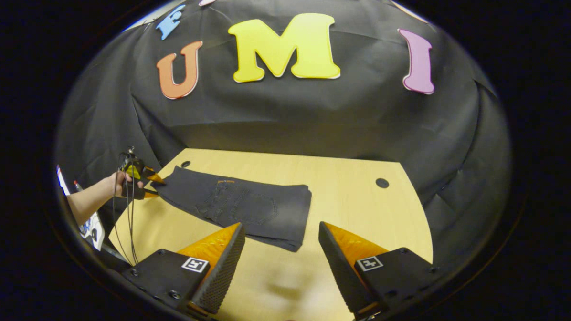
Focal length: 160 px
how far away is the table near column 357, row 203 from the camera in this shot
Around 0.457 meters.
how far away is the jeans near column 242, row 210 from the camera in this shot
Around 0.433 meters.
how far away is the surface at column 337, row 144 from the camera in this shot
Around 0.610 meters.
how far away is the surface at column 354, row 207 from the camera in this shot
Around 0.444 meters.
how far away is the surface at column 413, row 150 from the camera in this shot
Around 0.505 meters.
